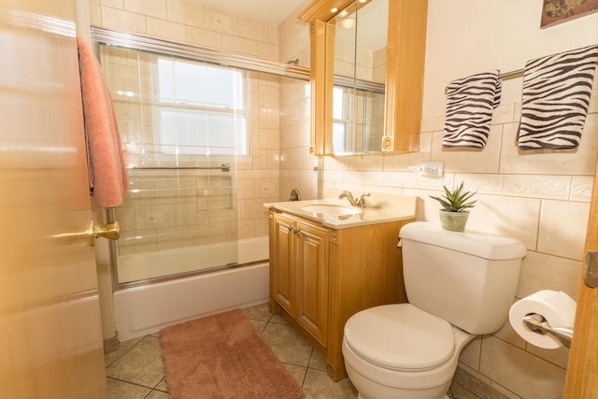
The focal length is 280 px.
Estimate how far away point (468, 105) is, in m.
1.177
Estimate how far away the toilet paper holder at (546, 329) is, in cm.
56.5
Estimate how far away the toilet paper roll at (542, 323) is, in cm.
68.7
